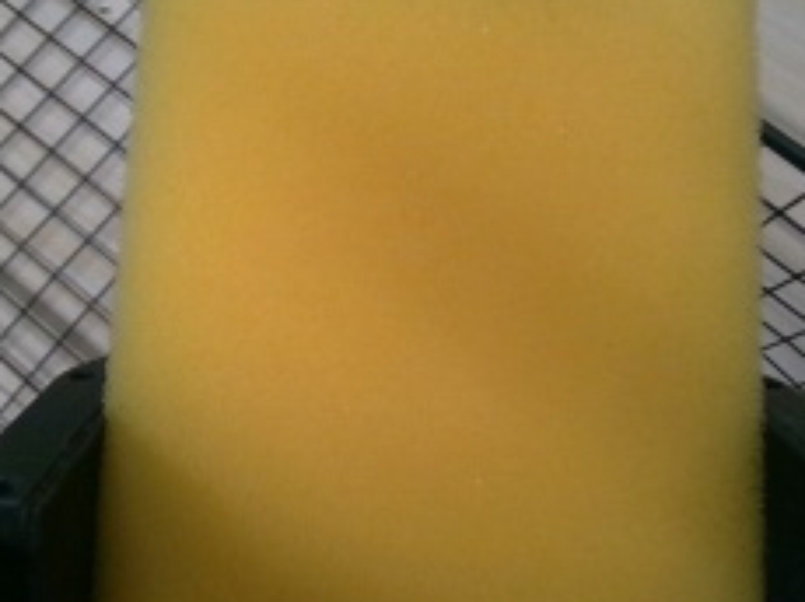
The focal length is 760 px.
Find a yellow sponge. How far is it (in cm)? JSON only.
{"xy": [432, 512], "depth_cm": 7.4}
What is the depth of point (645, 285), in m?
0.075
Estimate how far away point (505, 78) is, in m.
0.076
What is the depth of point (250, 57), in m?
0.076
